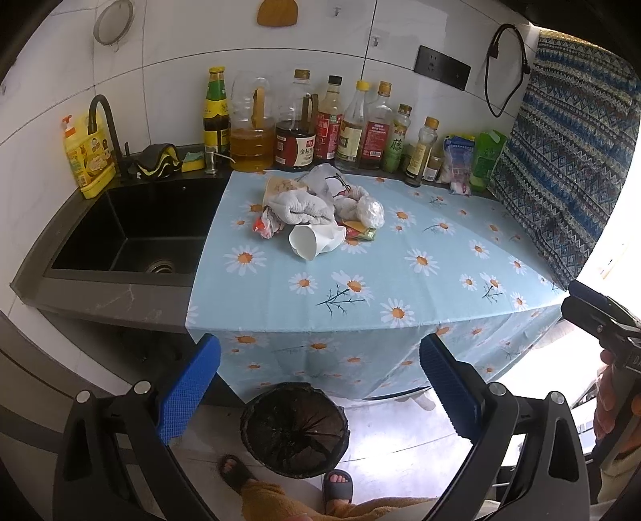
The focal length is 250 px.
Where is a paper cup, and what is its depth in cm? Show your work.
Pixel: (308, 239)
Edge pixels: (317, 225), (318, 254)
Size in pixels = sqrt((318 - 317)^2 + (254 - 225)^2) = 29 px
Actual size ≈ 4.5 cm
Distance = focal length * actual size / size in pixels = 250 * 4.5 / 29 = 38.8 cm
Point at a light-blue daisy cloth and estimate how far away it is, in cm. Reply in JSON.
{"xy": [341, 322], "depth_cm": 32.5}
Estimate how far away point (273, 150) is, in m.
0.57
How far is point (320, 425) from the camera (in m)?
0.58
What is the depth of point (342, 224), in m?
0.44
